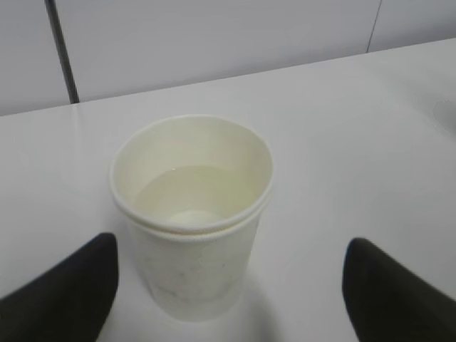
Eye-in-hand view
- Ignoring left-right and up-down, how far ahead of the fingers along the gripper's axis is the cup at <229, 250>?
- 1.5 cm
